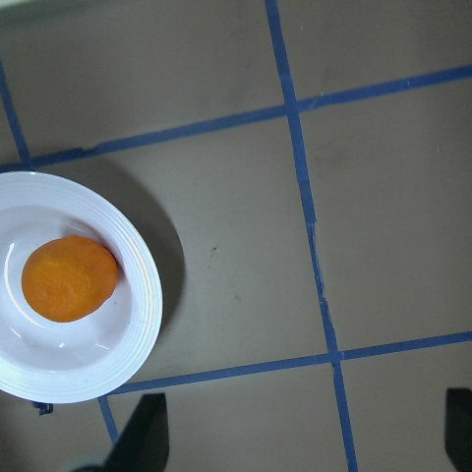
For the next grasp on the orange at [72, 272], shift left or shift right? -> left
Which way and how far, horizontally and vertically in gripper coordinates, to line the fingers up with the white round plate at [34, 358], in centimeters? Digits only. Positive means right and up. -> (-24.3, -8.8)
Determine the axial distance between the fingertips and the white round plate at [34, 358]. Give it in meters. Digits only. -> 0.279
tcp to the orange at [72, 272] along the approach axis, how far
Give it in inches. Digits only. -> 8.3
